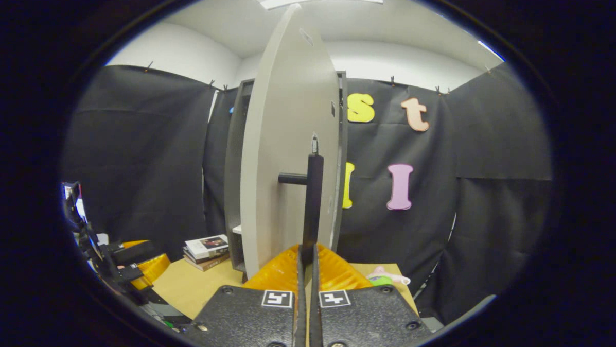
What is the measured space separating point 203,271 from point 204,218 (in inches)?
25.45

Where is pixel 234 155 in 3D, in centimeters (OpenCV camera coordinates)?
(-25.3, -7.4, 53.2)

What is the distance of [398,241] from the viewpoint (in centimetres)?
87.6

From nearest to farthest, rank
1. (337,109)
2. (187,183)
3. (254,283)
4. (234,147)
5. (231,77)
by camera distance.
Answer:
(254,283) < (337,109) < (234,147) < (187,183) < (231,77)

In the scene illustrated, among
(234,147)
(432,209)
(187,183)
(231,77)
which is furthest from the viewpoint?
(231,77)

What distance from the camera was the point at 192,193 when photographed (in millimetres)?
1015

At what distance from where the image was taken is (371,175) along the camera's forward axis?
3.117ft

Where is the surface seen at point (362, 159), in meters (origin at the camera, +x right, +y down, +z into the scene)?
(0.331, -0.097, 0.973)

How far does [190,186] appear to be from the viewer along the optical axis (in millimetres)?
1004

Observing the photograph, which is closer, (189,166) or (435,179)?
(435,179)

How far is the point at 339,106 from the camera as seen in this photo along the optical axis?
460mm

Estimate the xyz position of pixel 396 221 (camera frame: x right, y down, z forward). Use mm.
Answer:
(557, 334, 888)

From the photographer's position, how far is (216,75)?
3.932 ft

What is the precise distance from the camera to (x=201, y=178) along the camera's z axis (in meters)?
1.120

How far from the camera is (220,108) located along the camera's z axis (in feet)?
3.743

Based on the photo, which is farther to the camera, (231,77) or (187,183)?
(231,77)

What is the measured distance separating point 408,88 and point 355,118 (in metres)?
0.516

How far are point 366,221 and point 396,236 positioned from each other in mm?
245

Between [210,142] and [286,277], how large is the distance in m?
1.331

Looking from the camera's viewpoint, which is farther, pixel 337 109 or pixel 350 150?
pixel 350 150

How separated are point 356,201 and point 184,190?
120.4 centimetres

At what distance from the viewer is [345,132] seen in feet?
1.463

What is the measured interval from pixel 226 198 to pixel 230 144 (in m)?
0.212
